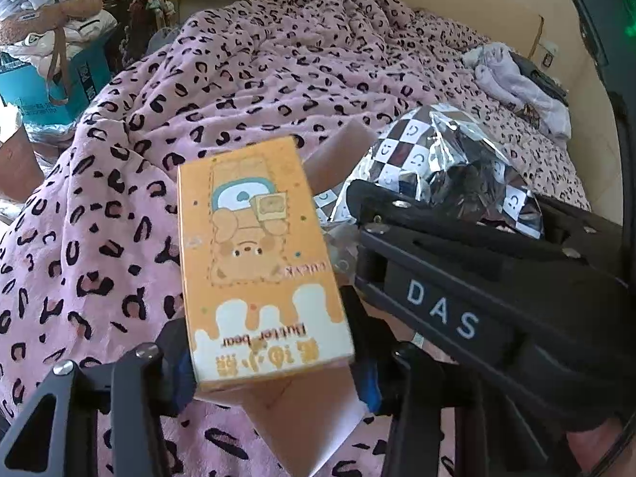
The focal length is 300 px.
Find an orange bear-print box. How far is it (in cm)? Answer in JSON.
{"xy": [261, 299], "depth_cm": 7.9}
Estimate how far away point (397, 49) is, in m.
0.806
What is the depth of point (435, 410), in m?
0.051
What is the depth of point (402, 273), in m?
0.067
